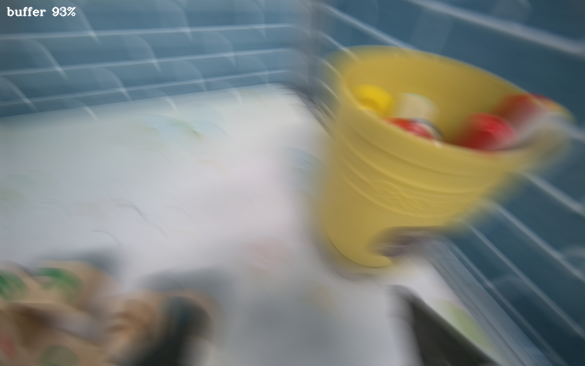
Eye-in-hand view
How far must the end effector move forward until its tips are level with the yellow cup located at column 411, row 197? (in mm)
26
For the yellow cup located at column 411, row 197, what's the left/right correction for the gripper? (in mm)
right: 52
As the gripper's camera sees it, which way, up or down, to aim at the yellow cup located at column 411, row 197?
up
